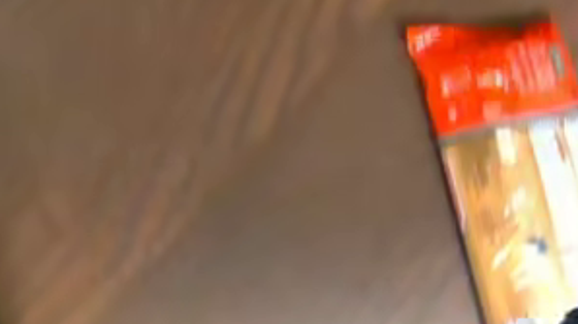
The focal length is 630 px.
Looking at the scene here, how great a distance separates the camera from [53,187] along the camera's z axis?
476 mm

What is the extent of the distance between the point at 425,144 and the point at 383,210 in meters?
0.054

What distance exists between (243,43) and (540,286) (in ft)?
0.829

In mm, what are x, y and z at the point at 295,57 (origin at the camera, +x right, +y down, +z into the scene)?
(4, -76, 458)

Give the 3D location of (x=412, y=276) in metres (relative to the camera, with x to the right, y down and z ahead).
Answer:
(0.082, 0.078, 0.450)

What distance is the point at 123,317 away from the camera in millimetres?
470

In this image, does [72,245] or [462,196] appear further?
[72,245]

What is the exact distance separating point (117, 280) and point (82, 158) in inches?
3.85

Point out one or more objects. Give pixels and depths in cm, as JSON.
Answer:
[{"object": "red-orange pasta packet", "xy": [528, 208], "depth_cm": 41.6}]

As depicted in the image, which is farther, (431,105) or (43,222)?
(43,222)

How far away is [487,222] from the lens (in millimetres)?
422

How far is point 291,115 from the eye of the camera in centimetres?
45.8

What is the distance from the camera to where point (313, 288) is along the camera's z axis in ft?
1.497

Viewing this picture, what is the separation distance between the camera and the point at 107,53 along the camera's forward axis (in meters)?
0.472

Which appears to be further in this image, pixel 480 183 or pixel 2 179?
pixel 2 179

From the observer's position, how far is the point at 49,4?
477 mm

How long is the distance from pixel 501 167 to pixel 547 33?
89mm

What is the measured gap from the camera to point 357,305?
0.453 m
